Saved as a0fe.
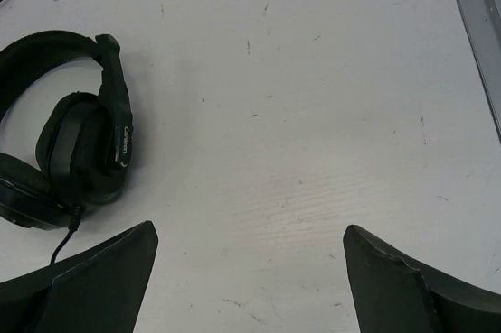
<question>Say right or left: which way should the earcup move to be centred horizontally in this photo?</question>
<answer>right</answer>
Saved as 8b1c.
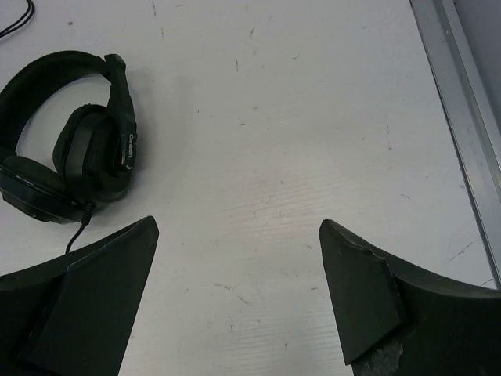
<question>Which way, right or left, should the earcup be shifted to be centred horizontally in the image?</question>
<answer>right</answer>
